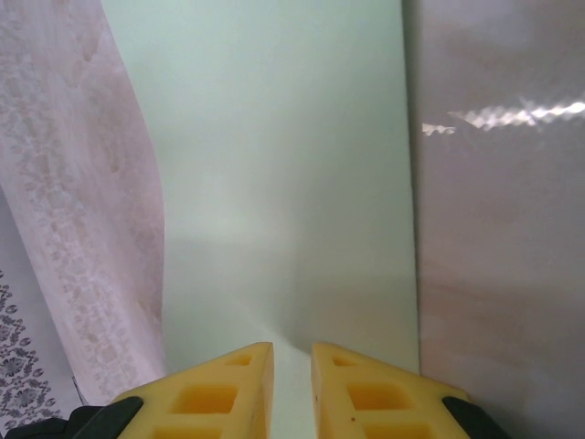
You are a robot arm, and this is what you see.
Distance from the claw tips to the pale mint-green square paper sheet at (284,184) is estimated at 4.6 centimeters.
